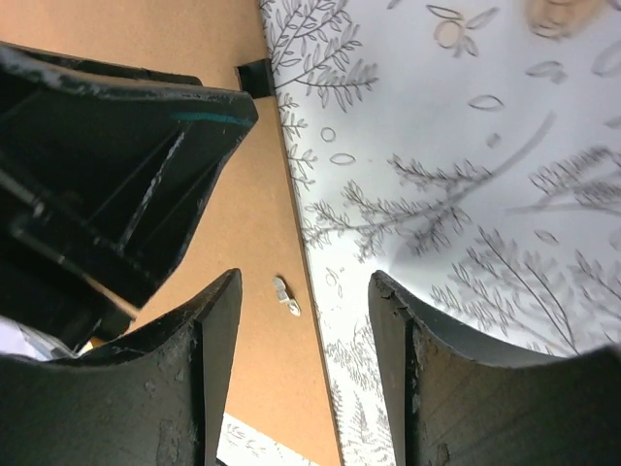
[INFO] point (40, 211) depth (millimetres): 79
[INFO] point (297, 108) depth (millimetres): 156
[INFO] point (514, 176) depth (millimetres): 115
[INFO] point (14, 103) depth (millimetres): 75
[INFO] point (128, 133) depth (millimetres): 102
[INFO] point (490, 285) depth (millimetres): 132
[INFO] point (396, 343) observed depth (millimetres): 105
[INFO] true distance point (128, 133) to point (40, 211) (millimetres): 33
